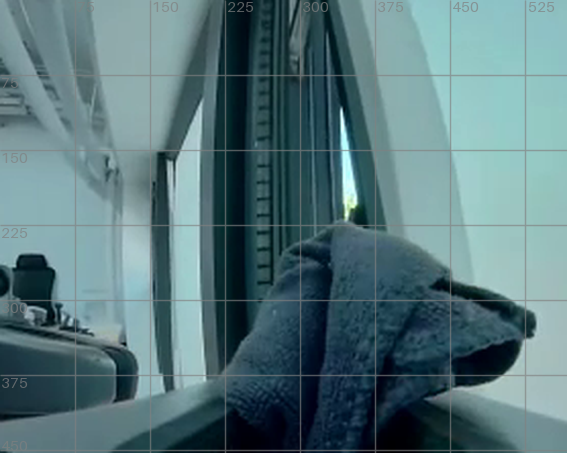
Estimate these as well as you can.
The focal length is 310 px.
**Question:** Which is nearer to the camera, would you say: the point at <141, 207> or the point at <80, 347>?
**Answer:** point at <80, 347>

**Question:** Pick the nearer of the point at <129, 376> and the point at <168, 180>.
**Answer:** point at <129, 376>

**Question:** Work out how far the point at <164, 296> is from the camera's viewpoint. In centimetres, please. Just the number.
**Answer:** 222.0

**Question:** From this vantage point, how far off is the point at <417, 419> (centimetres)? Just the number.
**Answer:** 6.4

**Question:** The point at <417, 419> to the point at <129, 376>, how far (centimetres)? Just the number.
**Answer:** 11.1

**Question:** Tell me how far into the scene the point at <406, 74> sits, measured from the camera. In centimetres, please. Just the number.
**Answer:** 28.4

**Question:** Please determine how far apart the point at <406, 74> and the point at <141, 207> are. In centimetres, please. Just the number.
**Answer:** 272.5

